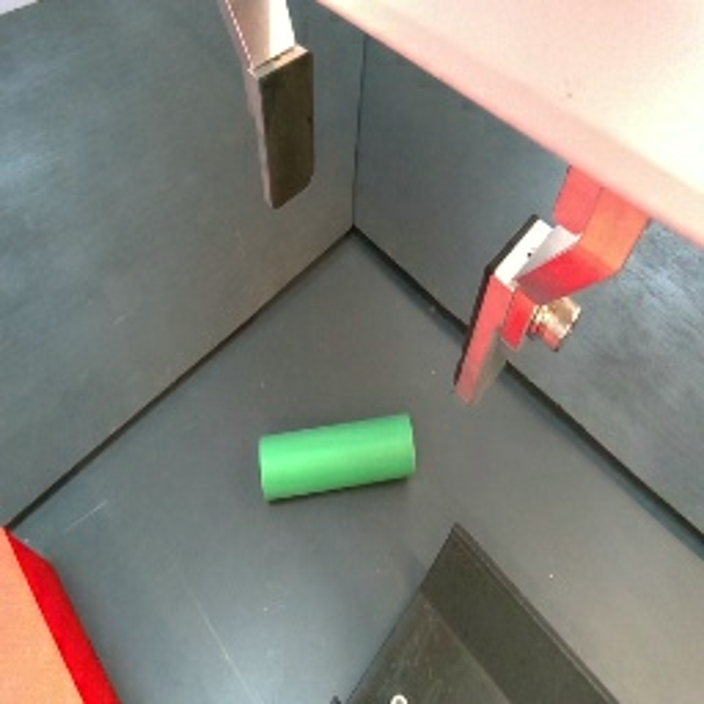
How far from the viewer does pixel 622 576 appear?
10.74 inches

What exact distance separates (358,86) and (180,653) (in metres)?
0.374

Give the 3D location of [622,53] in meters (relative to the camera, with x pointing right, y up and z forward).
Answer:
(0.040, 0.032, 0.061)

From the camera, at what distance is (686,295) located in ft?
0.925

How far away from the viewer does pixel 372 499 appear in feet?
0.972

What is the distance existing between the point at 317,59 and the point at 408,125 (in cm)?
9.2

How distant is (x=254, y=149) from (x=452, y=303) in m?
0.190

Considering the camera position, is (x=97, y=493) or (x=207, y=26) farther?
(x=207, y=26)

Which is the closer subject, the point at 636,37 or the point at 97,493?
the point at 636,37

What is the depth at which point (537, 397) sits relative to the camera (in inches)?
13.17

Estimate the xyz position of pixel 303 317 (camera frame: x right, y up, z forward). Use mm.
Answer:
(-34, 24, 370)

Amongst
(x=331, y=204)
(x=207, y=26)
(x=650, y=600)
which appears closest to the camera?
(x=650, y=600)

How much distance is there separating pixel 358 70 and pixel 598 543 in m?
0.355

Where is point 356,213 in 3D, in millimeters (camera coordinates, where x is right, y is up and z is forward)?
(12, 101, 410)

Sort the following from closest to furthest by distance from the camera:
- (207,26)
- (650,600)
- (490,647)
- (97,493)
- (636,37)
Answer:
(636,37) < (490,647) < (650,600) < (97,493) < (207,26)

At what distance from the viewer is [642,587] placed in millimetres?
270

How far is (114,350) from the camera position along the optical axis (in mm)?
307

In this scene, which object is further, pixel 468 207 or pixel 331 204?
pixel 331 204

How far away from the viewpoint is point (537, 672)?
0.746ft

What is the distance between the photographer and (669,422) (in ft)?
0.935

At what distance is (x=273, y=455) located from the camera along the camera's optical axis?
0.276m

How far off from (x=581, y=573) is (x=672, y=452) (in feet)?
0.288

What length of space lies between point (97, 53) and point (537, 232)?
315mm
